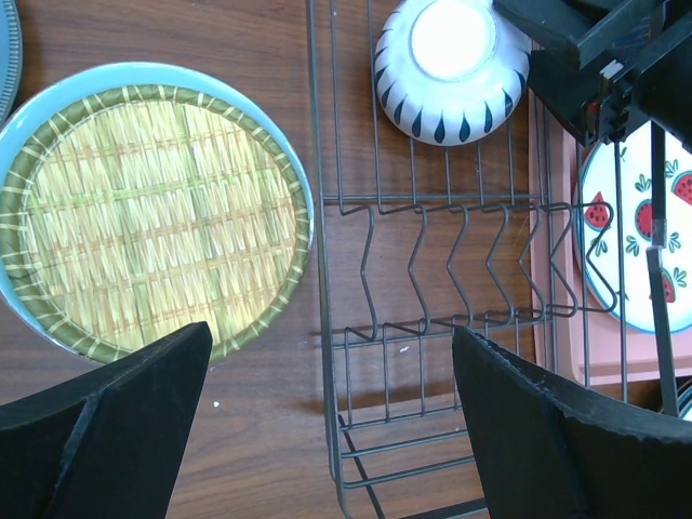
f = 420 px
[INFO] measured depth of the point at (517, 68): 27 centimetres
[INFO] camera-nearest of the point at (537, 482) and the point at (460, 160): the point at (537, 482)
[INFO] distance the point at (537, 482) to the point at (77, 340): 26 centimetres
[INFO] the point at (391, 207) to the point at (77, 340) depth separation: 10 centimetres
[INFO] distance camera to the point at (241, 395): 31 centimetres
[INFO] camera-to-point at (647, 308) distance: 39 centimetres
